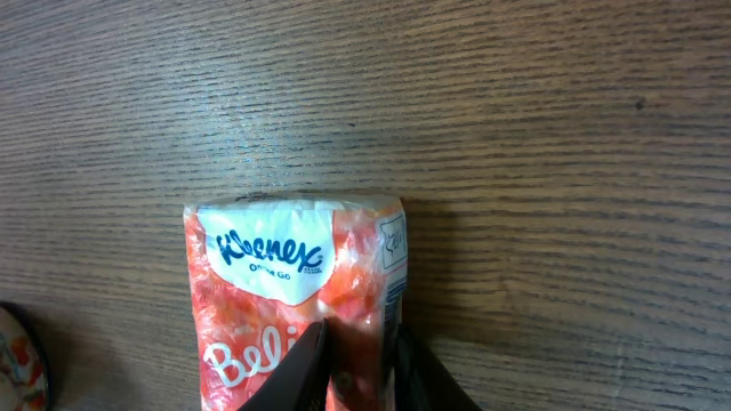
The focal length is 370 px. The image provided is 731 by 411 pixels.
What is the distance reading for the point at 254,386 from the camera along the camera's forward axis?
10.3cm

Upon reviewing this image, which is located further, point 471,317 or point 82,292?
point 82,292

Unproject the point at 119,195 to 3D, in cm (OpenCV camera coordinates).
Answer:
(-9.3, -0.3, 14.1)

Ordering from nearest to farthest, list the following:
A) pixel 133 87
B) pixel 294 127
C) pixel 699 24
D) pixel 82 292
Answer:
1. pixel 699 24
2. pixel 294 127
3. pixel 133 87
4. pixel 82 292

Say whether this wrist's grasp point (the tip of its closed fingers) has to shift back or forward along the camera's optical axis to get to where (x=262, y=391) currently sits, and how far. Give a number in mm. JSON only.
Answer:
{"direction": "back", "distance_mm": 34}

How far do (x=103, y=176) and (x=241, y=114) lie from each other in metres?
0.069

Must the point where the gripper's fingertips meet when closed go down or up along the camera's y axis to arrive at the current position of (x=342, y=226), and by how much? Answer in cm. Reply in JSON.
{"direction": "up", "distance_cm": 3.0}

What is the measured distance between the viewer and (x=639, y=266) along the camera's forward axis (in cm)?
8.7

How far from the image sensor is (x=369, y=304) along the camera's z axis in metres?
0.085

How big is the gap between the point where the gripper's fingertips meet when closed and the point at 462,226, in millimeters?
40

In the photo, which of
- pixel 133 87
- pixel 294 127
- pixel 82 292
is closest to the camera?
pixel 294 127

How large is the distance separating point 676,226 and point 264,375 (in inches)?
4.26

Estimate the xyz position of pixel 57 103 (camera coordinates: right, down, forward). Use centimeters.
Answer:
(-12.3, -4.1, 14.8)

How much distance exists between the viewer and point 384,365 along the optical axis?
0.088m

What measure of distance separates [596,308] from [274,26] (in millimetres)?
118

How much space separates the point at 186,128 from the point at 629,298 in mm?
139

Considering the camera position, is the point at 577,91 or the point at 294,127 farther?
the point at 294,127

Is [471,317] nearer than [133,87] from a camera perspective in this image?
Yes

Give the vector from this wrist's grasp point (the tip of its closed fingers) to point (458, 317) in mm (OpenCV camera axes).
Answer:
(27, -4, 7)

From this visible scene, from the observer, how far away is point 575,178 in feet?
0.292

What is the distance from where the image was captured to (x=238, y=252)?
95 mm

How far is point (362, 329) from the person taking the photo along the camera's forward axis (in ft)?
0.283

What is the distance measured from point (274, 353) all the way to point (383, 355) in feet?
0.100

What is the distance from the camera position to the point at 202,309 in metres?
0.103

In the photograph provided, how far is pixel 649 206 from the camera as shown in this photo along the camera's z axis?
3.33 inches

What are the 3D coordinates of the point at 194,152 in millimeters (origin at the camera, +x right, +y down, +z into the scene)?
(-58, -18, 127)
